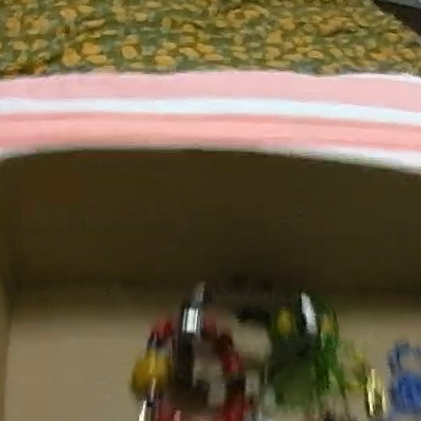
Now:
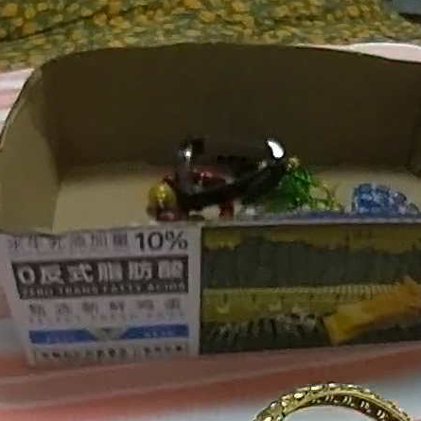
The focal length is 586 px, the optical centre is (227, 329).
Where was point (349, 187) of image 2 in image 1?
[383, 351]
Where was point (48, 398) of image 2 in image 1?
out of view
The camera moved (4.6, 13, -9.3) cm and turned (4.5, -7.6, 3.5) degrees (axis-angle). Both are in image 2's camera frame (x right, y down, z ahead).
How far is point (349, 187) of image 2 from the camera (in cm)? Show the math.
Same point in image 1: (383, 351)
Lens distortion: too large to triangulate
Depth by eye ≈ 41.0 cm
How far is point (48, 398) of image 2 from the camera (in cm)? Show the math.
Same point in image 1: out of view, so can't triangulate
Depth by eye ≈ 26.7 cm
